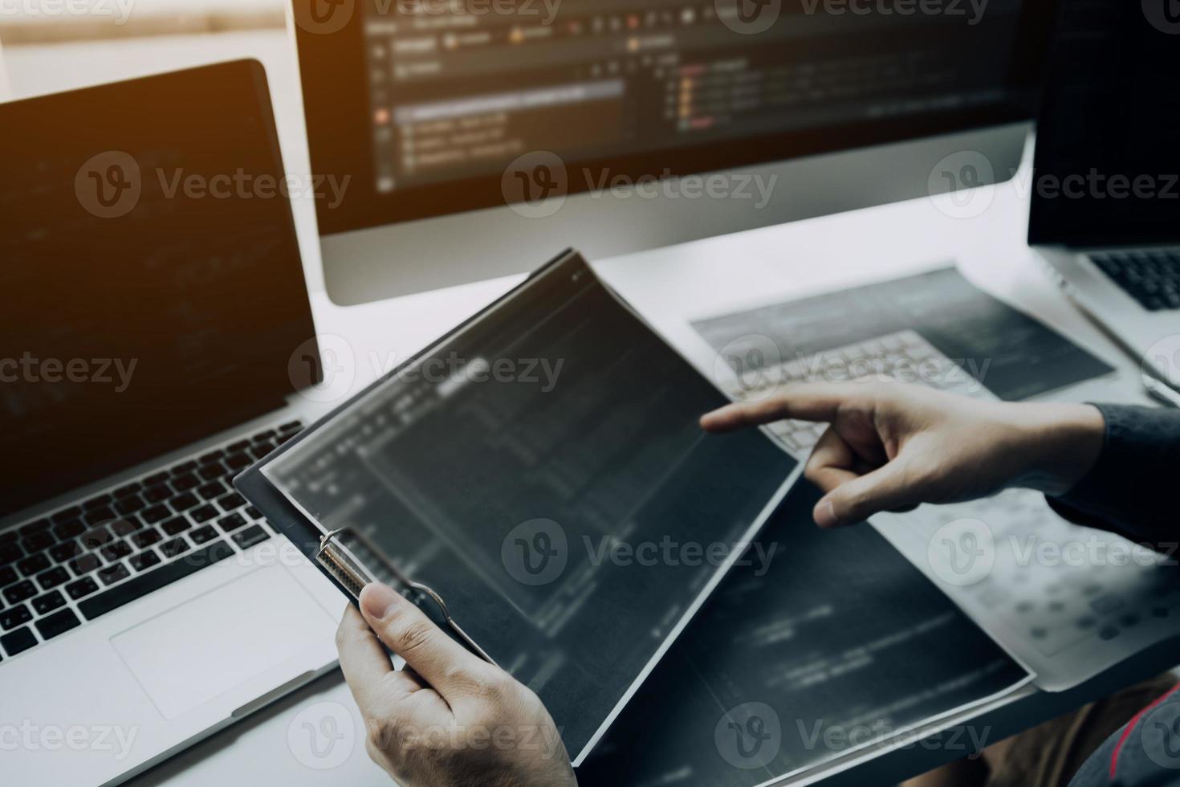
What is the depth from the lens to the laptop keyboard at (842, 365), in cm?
77.0
